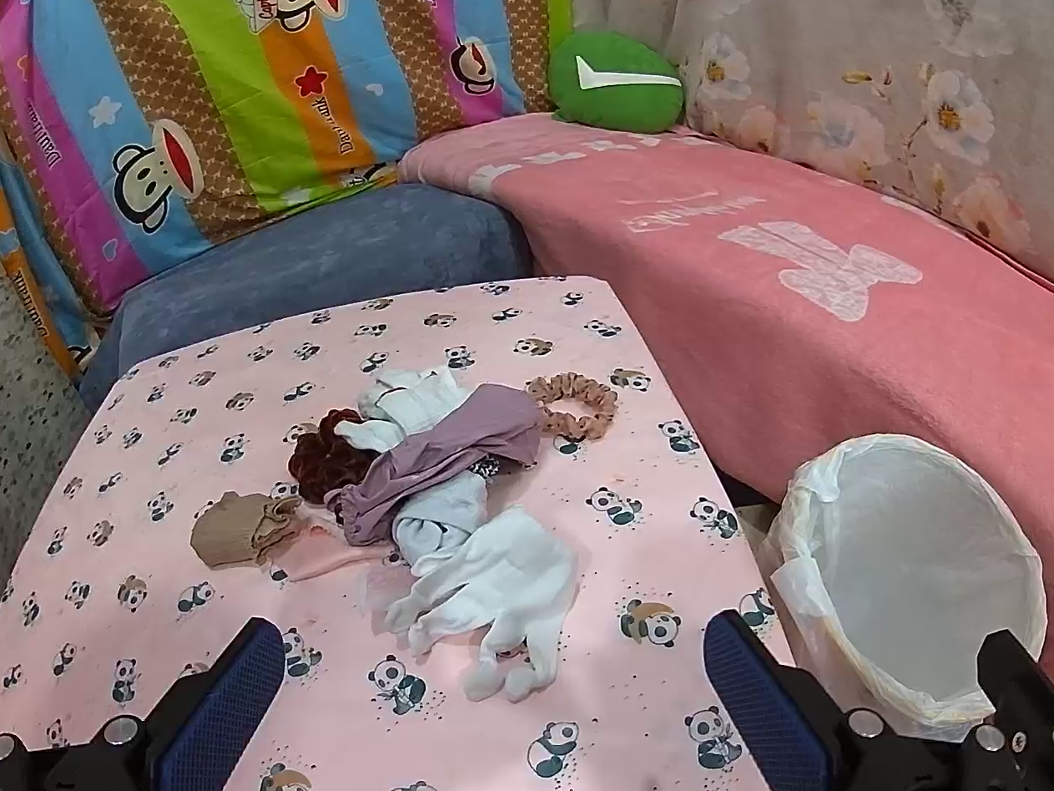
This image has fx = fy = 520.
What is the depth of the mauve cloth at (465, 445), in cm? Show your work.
Physical size ≈ 14.4 cm
Edges: (339, 510), (538, 408)
Size in pixels = √((538 - 339)² + (510 - 408)²) = 224 px
Distance = focal length · physical size / size in pixels = 520 · 14.4 / 224 = 33.4 cm
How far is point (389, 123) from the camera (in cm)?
92.3
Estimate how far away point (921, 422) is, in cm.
33.7
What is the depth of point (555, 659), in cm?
26.7
